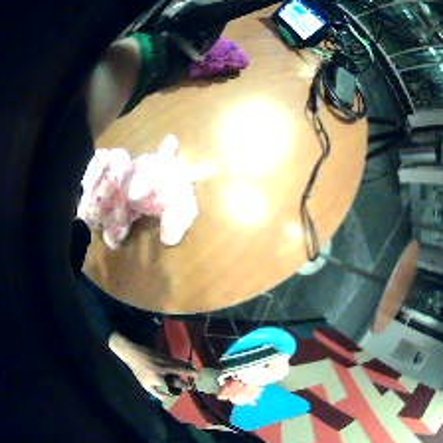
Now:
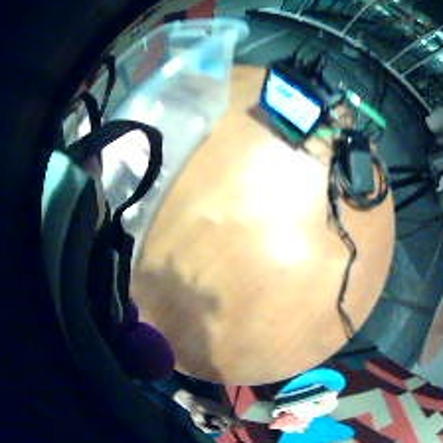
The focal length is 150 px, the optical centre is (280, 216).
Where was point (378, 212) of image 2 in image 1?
[352, 129]
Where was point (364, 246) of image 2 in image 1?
[336, 152]
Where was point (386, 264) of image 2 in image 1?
[353, 188]
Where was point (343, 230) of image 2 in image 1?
[319, 123]
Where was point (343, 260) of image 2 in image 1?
[314, 156]
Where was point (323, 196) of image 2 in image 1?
[305, 91]
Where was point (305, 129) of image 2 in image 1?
[304, 37]
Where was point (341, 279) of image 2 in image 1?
[309, 175]
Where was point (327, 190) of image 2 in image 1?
[310, 88]
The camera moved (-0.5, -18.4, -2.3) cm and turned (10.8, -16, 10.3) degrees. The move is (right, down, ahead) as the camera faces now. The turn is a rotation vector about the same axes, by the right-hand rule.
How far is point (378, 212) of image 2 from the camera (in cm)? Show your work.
Match in image 1: (352, 129)
Lens distortion: too large to triangulate
Depth by eye ≈ 33.2 cm
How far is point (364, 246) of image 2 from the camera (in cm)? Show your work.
Match in image 1: (336, 152)
Lens distortion: too large to triangulate
Depth by eye ≈ 31.5 cm
